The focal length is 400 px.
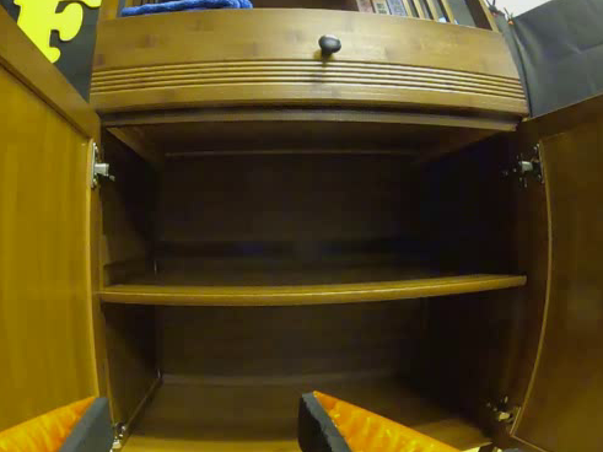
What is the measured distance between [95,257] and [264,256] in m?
0.418

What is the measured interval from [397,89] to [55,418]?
0.477 m

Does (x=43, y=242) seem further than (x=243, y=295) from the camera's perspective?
No

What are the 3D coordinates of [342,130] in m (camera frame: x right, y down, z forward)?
(0.059, -0.143, 0.516)

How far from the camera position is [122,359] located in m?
0.474

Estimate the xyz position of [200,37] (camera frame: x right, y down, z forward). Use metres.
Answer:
(-0.110, -0.260, 0.414)

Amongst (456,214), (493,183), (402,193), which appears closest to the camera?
(493,183)

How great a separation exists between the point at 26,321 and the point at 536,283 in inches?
21.37

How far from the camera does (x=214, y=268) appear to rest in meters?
0.748

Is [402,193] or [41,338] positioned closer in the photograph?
[41,338]

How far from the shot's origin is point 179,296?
40.0 centimetres

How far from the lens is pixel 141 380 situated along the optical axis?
1.957 feet

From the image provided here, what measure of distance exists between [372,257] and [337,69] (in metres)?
0.491

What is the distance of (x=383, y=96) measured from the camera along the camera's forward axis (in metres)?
0.440

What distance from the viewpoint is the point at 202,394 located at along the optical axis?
708 millimetres

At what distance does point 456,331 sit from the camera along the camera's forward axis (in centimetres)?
65.8

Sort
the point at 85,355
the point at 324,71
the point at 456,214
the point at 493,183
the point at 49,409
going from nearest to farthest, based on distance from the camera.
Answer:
the point at 49,409, the point at 85,355, the point at 324,71, the point at 493,183, the point at 456,214

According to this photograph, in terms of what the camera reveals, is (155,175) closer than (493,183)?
No

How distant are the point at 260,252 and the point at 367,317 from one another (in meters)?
0.289

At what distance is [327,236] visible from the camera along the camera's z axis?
803 millimetres

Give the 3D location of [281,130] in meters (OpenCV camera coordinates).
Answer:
(-0.022, -0.142, 0.505)

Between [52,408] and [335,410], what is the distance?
24.8cm

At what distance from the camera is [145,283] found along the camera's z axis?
1.666 feet
